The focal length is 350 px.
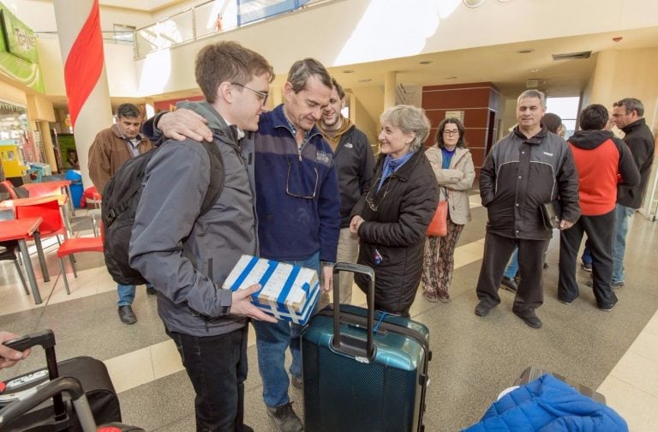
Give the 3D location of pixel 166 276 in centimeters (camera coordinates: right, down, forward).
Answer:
(-42, 16, 90)

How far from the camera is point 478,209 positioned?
6160 mm

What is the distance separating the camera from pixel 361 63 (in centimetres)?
680

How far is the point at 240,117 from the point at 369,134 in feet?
42.6

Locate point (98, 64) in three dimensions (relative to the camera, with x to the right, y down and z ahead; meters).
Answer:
(-3.70, -2.42, 5.54)

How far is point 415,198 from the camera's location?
1645mm

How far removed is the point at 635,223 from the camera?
5301mm

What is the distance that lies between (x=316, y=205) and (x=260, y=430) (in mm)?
1088

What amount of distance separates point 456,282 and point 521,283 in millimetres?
741

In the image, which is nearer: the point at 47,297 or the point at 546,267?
the point at 47,297

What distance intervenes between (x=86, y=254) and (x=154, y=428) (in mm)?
3475

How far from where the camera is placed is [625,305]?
110 inches

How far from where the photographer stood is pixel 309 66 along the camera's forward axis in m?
1.30

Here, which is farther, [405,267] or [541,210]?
[541,210]

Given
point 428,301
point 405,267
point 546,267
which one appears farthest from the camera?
point 546,267

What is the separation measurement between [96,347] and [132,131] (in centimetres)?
162

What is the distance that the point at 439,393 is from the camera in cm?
185

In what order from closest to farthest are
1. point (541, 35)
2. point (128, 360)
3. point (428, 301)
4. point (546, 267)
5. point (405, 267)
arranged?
1. point (405, 267)
2. point (128, 360)
3. point (428, 301)
4. point (546, 267)
5. point (541, 35)

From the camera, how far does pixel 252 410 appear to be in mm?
1731

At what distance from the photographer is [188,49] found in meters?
9.70

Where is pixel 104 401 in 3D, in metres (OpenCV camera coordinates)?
(-0.79, 0.65, 1.21)

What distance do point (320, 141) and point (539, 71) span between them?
8557mm

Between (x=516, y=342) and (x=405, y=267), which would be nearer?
(x=405, y=267)
